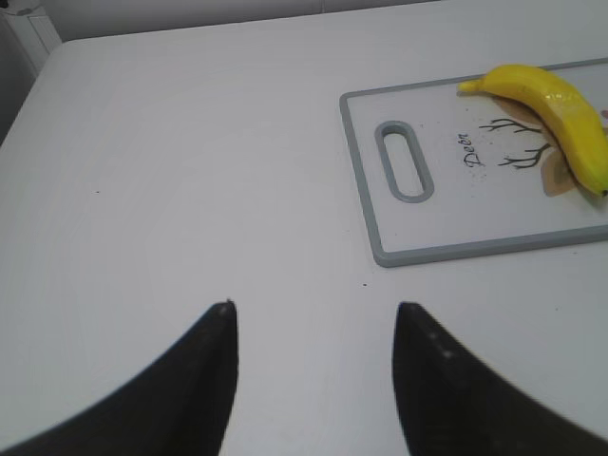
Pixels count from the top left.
Input: Where does the banana lie, in centimetres, relative to the point between the gripper's closed fingertips? Use camera axes x right, y up, z forward.
Output: [23.8, 11.6, 30.3]
